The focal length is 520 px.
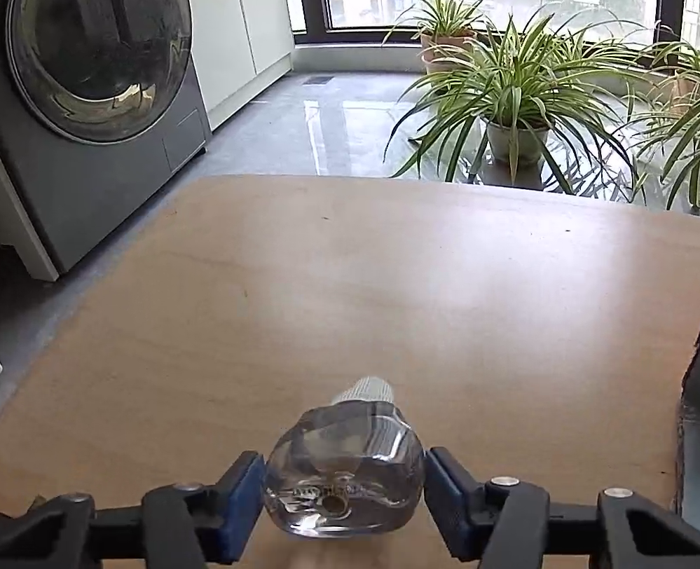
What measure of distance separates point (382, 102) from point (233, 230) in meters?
1.24

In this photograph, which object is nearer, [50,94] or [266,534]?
[266,534]

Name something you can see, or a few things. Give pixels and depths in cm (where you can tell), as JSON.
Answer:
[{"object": "small clear glass bottle", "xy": [345, 470]}, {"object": "washing machine", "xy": [93, 29], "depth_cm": 83.0}]

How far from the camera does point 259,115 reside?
1471 millimetres

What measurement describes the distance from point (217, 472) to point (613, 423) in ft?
0.52

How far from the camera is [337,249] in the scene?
0.29 metres

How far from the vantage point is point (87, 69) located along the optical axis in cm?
84.2

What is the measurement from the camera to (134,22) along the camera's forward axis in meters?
0.92

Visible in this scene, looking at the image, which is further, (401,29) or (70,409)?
(401,29)

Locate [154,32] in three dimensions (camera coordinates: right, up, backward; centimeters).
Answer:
(-41.0, 54.8, -97.4)

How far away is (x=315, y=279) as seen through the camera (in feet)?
0.90

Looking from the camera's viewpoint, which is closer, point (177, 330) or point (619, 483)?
point (619, 483)

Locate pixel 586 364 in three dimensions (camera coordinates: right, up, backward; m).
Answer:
(0.104, -0.033, -0.211)

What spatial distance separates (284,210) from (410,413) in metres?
0.17

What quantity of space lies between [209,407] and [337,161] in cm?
103.5

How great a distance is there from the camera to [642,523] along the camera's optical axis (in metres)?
0.07

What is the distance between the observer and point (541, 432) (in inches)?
7.42

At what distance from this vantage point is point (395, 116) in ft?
4.48
